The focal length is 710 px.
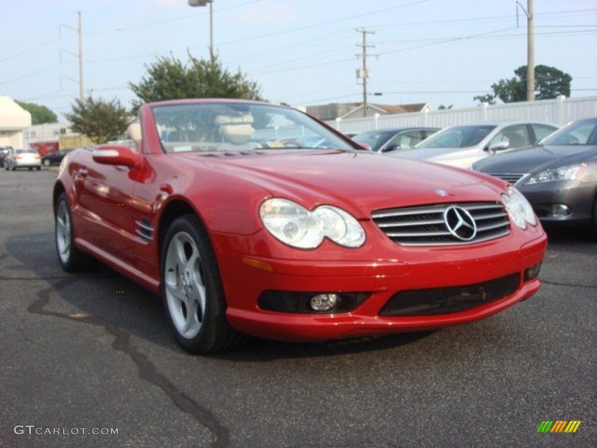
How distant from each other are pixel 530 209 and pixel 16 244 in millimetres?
5728

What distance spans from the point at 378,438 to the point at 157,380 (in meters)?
1.17

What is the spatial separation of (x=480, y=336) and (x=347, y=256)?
118 cm

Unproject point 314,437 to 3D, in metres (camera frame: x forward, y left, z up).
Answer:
(2.67, -0.06, -0.81)

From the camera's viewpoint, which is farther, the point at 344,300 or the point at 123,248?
the point at 123,248

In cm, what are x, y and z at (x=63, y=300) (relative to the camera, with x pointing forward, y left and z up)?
(497, 165, -53)

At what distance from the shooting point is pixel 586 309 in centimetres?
435

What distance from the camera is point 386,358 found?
3.51m

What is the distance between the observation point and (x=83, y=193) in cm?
532

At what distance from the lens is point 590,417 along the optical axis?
2.78 metres

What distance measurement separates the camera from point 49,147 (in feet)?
211

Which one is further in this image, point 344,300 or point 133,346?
point 133,346

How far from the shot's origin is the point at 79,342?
3947 mm

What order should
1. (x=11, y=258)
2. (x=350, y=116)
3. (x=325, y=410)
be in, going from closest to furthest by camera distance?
1. (x=325, y=410)
2. (x=11, y=258)
3. (x=350, y=116)

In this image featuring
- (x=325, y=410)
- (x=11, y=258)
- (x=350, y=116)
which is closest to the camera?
(x=325, y=410)

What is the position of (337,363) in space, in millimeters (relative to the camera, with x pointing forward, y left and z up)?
(3441, -188, -675)

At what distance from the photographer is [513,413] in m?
2.85

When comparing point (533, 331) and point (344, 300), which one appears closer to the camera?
point (344, 300)

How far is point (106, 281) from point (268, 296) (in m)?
2.79

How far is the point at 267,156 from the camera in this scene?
14.0ft

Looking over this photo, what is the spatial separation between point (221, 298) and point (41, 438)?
1011 millimetres

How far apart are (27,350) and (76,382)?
65 centimetres

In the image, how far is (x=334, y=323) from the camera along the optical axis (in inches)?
123
